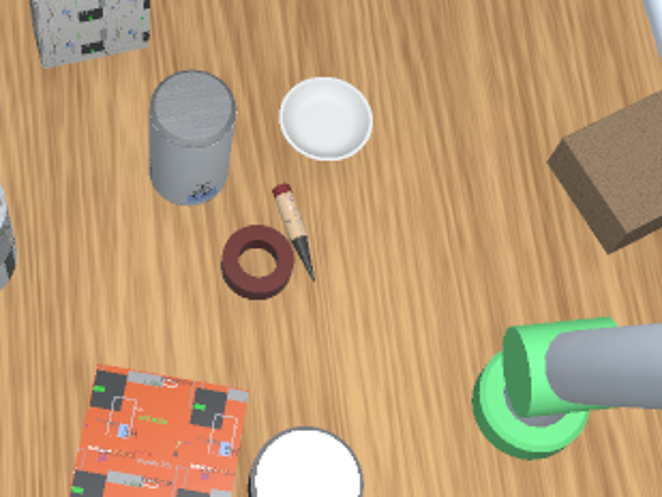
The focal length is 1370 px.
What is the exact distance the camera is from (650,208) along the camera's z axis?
44.28 inches

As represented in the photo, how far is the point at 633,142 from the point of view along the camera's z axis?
1.15 m

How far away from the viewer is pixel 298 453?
1031 mm

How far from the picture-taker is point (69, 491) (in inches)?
39.65

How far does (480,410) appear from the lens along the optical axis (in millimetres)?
1071

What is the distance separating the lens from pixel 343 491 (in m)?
1.02

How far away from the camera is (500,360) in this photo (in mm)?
1078

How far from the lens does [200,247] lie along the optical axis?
1.12 meters

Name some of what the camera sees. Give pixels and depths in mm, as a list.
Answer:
- can [305,487]: 1023 mm
